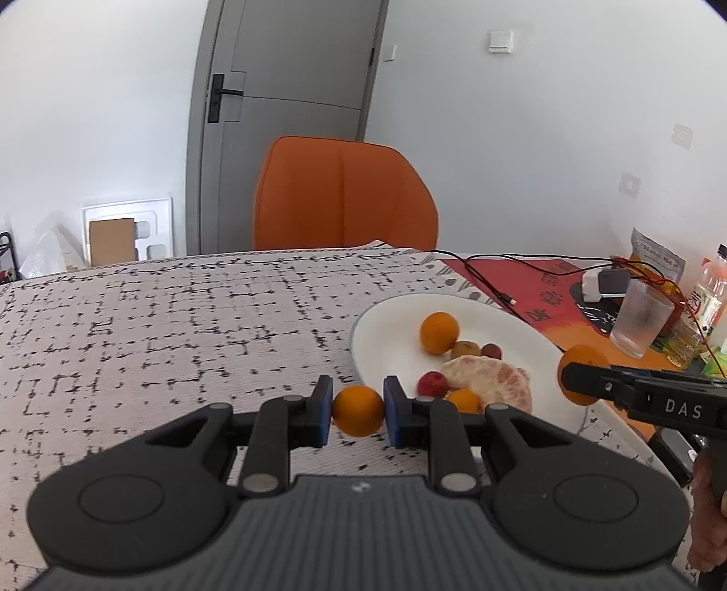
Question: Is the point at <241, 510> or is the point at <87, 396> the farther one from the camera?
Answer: The point at <87, 396>

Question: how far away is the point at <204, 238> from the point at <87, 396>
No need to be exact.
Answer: Approx. 149 centimeters

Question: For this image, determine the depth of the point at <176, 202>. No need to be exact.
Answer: Approx. 137 centimeters

